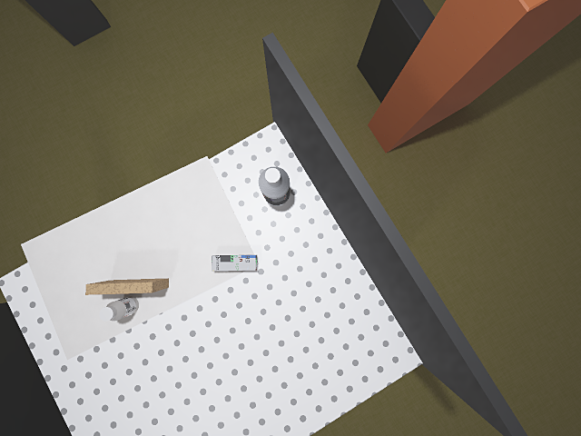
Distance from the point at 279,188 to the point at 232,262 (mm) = 231
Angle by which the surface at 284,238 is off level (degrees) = 0
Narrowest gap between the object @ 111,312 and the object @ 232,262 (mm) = 204
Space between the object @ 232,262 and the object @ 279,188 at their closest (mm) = 133
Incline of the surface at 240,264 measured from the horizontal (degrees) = 0
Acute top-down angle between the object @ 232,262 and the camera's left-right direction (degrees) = 1
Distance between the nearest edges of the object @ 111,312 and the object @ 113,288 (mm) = 19
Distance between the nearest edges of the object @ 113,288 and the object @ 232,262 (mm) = 117
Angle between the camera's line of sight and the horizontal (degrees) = 84
